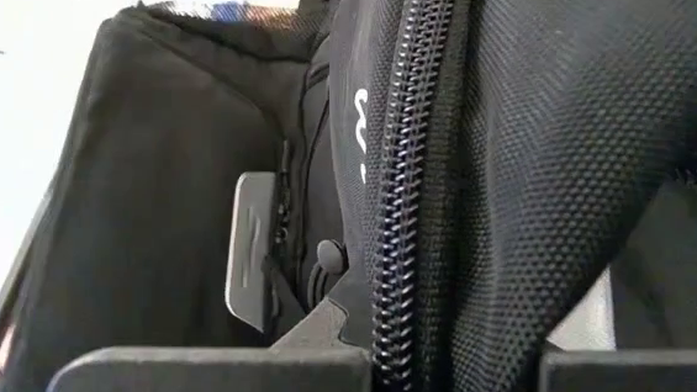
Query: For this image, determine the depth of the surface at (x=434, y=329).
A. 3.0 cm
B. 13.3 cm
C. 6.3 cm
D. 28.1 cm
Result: C
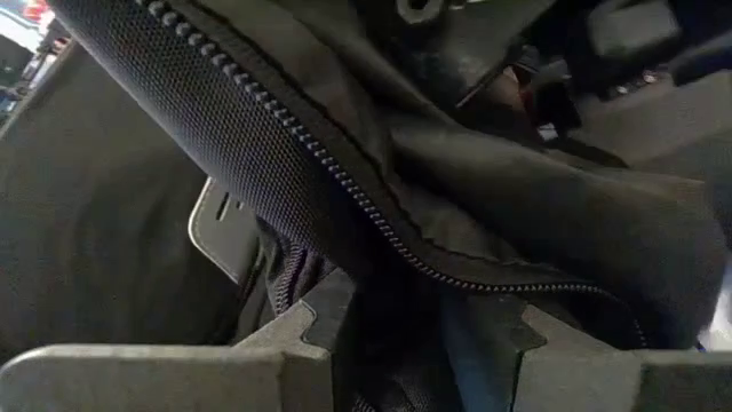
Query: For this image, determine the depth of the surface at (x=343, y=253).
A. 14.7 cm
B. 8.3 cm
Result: B
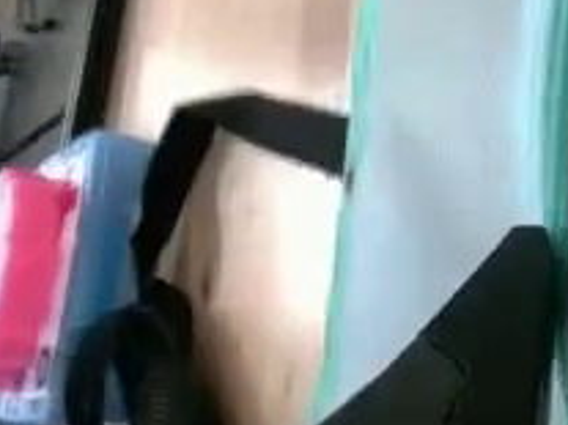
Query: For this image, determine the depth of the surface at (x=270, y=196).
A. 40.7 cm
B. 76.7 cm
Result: A
